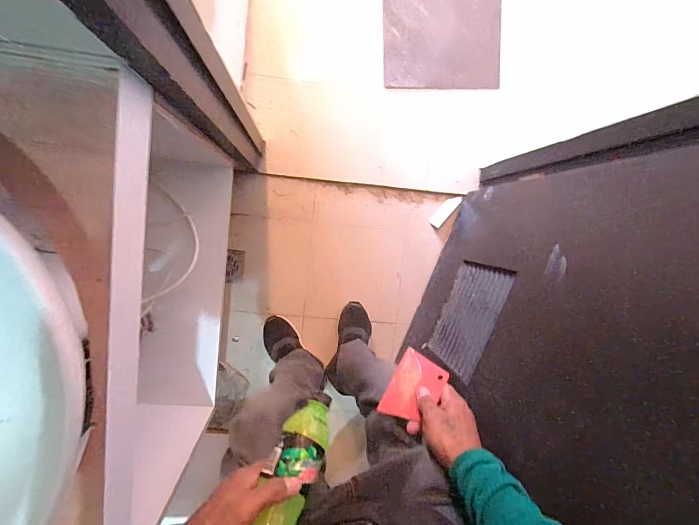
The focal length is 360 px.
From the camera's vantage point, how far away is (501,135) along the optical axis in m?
1.058

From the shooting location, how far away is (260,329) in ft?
3.729

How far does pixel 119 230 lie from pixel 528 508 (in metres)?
0.522

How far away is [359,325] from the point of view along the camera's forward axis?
1.129 metres

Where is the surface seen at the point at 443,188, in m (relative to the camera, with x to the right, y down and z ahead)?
(0.297, -0.237, 1.144)

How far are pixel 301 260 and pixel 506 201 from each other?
0.618m

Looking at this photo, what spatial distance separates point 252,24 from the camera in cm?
100.7

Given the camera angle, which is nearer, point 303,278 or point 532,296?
point 532,296

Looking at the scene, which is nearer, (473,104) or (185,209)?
(185,209)

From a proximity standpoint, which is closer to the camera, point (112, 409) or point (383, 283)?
point (112, 409)

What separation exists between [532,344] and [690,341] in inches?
9.90

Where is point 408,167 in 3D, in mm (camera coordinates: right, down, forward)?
(183, -295, 1122)

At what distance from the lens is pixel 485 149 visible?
42.77 inches

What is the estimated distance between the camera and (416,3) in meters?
1.064

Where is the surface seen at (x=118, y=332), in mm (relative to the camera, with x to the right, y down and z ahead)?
(-253, 77, 394)

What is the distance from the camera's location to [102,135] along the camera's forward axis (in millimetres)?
355

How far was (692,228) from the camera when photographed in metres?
0.544

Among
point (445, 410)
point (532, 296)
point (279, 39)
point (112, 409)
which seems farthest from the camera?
point (279, 39)

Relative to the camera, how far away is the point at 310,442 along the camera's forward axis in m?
0.463

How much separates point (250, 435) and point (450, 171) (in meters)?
0.921

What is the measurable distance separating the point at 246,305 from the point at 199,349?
0.245 metres

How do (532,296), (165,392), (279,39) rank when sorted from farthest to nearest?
(279,39) → (165,392) → (532,296)

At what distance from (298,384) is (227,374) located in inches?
17.33
